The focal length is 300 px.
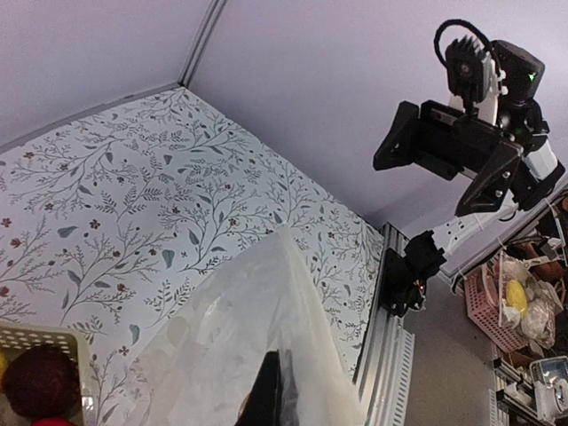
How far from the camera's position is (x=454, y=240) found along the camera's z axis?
532mm

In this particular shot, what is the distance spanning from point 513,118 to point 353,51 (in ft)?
1.547

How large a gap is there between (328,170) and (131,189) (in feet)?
1.722

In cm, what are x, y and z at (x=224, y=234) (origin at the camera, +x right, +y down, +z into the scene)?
(-9.6, 4.4, 51.4)

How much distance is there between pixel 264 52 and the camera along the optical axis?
2.372 ft

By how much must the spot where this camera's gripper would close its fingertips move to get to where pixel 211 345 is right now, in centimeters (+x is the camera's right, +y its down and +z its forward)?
(-9.3, 13.2, 27.8)

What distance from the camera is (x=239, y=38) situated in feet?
2.380

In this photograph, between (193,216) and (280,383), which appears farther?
(193,216)

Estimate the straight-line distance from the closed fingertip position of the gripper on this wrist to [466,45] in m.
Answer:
0.245

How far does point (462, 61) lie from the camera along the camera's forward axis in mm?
192

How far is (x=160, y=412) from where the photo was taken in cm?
27.8

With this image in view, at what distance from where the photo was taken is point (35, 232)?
0.329 metres

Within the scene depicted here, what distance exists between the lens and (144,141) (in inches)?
22.14

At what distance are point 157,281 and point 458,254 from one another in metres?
0.812

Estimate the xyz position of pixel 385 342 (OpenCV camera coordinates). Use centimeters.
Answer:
(20.3, 25.9, 52.6)

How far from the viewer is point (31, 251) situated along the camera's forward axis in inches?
12.21

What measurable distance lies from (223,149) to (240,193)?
0.446 feet

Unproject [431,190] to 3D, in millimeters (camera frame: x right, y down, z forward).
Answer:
(408, -50, 750)

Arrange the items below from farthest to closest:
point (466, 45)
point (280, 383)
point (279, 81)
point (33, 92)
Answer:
point (279, 81), point (33, 92), point (466, 45), point (280, 383)

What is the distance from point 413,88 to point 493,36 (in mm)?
244

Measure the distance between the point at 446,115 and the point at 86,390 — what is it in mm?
417

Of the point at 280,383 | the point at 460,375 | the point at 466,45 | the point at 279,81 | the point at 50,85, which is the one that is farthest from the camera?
the point at 279,81

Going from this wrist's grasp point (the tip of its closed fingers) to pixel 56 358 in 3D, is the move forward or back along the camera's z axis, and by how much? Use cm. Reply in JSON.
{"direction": "forward", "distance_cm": 11.6}

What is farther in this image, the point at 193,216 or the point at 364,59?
the point at 364,59

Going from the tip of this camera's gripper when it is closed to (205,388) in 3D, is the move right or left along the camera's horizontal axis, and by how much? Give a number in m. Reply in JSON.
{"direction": "left", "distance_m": 0.096}

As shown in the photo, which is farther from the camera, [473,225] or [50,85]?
[473,225]

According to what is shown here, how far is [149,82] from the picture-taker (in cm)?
70.0
